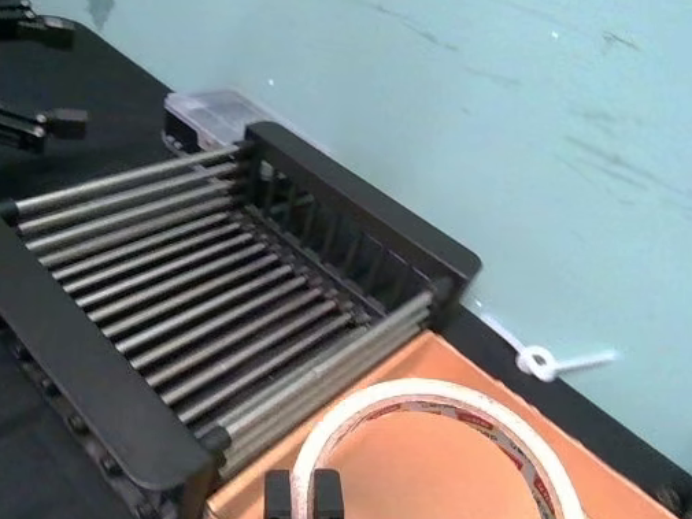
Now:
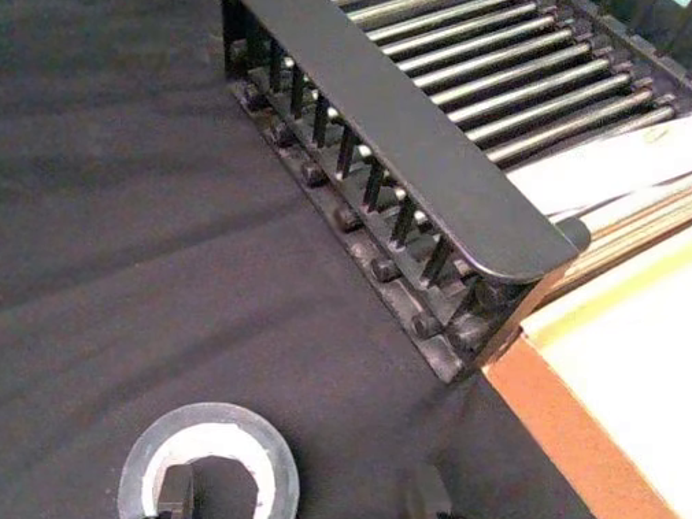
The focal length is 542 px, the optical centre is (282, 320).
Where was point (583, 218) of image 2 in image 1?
[228, 424]
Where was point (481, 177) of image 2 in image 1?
[145, 406]
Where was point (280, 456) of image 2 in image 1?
out of view
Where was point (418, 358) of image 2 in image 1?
out of view
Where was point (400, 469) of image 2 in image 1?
out of view
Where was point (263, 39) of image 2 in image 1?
hidden
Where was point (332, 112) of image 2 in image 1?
hidden
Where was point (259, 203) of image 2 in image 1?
[1, 416]
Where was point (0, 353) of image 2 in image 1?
out of view
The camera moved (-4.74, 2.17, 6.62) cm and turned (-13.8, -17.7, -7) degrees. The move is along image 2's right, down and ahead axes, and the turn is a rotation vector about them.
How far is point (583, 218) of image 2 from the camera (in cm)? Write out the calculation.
In image 1: (228, 424)
Lens distortion: small
Without the rotation = (228, 424) rotated by (13.8, 17.7, 7) degrees = (393, 295)
Disparity in x = 393 − 583 = -190 px
Pixels from centre = 393 − 282 = 111 px
Depth = (focal length × move right − pixels from centre × move ahead) ÷ disparity = (542 × (-4.74) − 111 × 6.62) ÷ (-190) = (-2569.08 − 734.82) ÷ (-190) = -3303.9 ÷ (-190) = 17.4 cm
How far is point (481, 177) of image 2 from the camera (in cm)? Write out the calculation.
In image 1: (145, 406)
Lens distortion: small
Without the rotation = (145, 406) rotated by (13.8, 17.7, 7) degrees = (315, 267)
Disparity in x = 315 − 481 = -166 px
Pixels from centre = 315 − 282 = 33 px
Depth = (focal length × move right − pixels from centre × move ahead) ÷ disparity = (542 × (-4.74) − 33 × 6.62) ÷ (-166) = (-2569.08 − 218.46) ÷ (-166) = -2787.54 ÷ (-166) = 16.8 cm
